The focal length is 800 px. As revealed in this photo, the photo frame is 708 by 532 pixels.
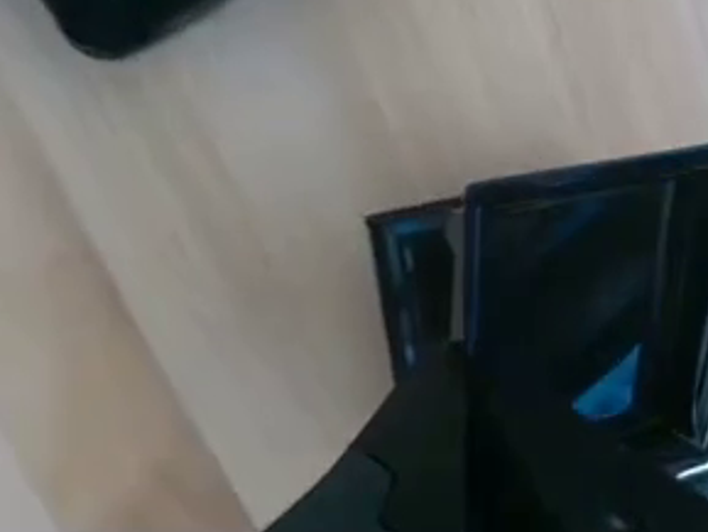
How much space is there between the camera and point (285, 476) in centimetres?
19.9

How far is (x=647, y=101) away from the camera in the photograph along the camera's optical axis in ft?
0.707

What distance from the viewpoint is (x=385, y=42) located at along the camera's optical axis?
0.192 m

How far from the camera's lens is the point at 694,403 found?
143 mm

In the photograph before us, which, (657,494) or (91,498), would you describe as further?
(91,498)

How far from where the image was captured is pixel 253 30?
0.599 feet

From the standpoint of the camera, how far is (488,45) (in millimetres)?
200

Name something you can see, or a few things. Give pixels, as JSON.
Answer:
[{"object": "small flat square plate", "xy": [640, 317]}]

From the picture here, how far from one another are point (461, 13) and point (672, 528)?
0.518 feet

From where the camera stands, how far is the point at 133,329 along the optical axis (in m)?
0.184

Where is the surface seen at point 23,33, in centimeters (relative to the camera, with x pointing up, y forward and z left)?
(4.8, 16.9, 6.9)

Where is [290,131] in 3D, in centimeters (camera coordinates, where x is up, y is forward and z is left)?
(3.1, 18.8, 1.5)

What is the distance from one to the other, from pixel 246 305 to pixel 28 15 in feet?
0.253

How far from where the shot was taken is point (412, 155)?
0.198 m

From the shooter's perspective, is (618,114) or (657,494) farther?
(618,114)

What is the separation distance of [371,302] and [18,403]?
8.3 centimetres

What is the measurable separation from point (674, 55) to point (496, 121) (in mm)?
57
